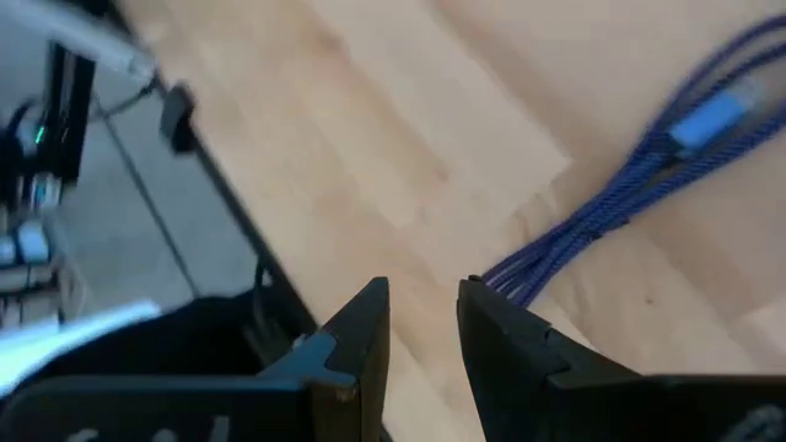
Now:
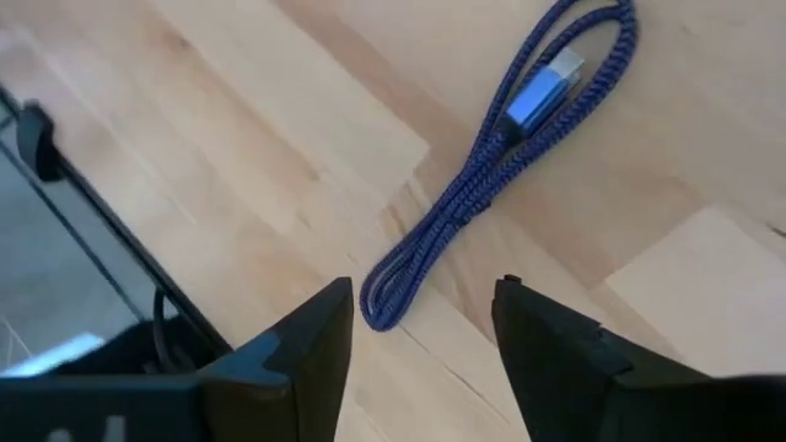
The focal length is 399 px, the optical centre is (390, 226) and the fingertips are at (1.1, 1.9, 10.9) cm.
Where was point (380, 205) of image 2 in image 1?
[507, 211]
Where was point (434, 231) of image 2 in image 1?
[566, 240]
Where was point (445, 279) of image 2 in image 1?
[564, 289]
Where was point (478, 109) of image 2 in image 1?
[631, 130]
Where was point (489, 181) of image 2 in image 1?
[635, 198]
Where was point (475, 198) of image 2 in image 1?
[616, 213]
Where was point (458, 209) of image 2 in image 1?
[594, 222]
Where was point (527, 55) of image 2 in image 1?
[699, 80]
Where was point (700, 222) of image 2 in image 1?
out of view
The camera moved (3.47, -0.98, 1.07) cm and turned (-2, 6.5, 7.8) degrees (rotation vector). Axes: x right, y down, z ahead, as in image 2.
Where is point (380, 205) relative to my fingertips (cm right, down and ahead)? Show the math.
Same point in image 1: (507, 211)
Lens distortion: small
With the camera's turn undone = (507, 211) rotated by (2, -6.5, -7.8) degrees = (456, 185)
Shift in x = 456 - 380 = 76 px
Pixels from centre = 456 - 390 = 66 px
Depth = (focal length * move right - pixels from centre * move ahead) / shift = (399 * 3.47 - 66 * 1.07) / 76 = (1384.53 - 70.62) / 76 = 1313.91 / 76 = 17.3 cm
Right of the camera = (x - centre x) * depth / focal length = (380 - 390) * 17.3 / 399 = -0.4 cm
Down from the camera = (y - centre y) * depth / focal length = (205 - 226) * 17.3 / 399 = -0.9 cm
Offset = (right, down, depth) - fingertips = (-0.4, -0.9, 17.3) - (1.1, 1.9, 10.9) = (-1.5, -2.8, 6.4) cm
Between the fingers? no
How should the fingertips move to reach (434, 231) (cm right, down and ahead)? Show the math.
Same point in image 1: (566, 240)
Lens distortion: small
With the camera's turn undone = (566, 240) rotated by (2, -6.5, -7.8) degrees = (514, 206)
Shift in x = 514 - 434 = 80 px
Pixels from centre = 514 - 390 = 124 px
Depth = (focal length * move right - pixels from centre * move ahead) / shift = (399 * 3.47 - 124 * 1.07) / 80 = (1384.53 - 132.68) / 80 = 1251.85 / 80 = 15.6 cm
Right of the camera = (x - centre x) * depth / focal length = (434 - 390) * 15.6 / 399 = 1.7 cm
Down from the camera = (y - centre y) * depth / focal length = (231 - 226) * 15.6 / 399 = 0.2 cm
Offset = (right, down, depth) - fingertips = (1.7, 0.2, 15.6) - (1.1, 1.9, 10.9) = (0.6, -1.7, 4.7) cm
Between the fingers? no
